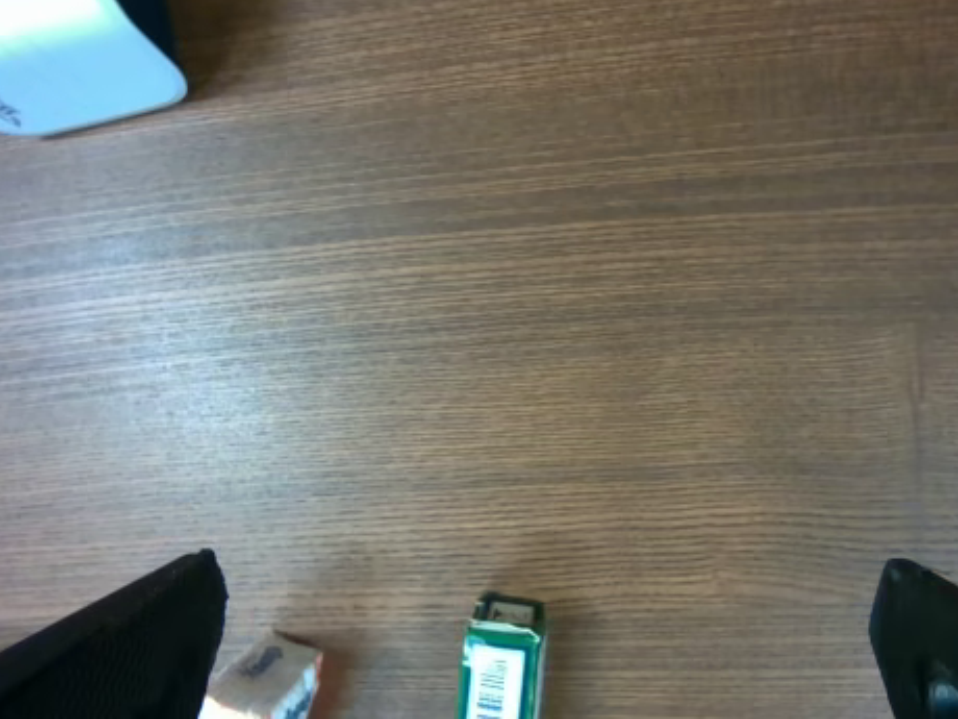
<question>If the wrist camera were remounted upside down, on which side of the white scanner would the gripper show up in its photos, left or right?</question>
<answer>left</answer>
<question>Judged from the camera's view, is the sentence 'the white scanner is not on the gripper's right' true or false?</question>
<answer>true</answer>
